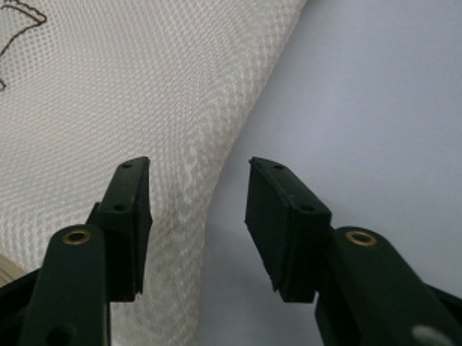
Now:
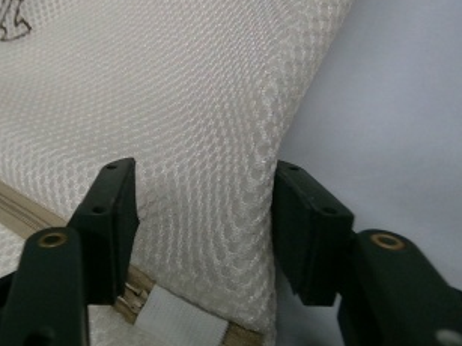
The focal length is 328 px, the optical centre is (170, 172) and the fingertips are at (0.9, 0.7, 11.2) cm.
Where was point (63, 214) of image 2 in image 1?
[23, 266]
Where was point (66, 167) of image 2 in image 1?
[29, 221]
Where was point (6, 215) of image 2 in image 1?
out of view
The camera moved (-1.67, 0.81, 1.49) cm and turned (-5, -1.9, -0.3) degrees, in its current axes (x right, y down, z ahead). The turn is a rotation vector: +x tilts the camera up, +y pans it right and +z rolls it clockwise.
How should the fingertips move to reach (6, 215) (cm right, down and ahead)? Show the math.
Same point in image 1: out of view, so can't triangulate
Depth ≈ 12.5 cm
Right of the camera = (x − centre x) × depth ÷ focal length = (6 − 170) × 12.5 ÷ 328 = -6.2 cm
Down from the camera = (y − centre y) × depth ÷ focal length = (215 − 172) × 12.5 ÷ 328 = 1.6 cm
Offset = (right, down, depth) − fingertips = (-6.2, 1.6, 12.5) − (0.9, 0.7, 11.2) = (-7.1, 0.9, 1.3) cm
If I closed now, would that point be between the fingertips? no
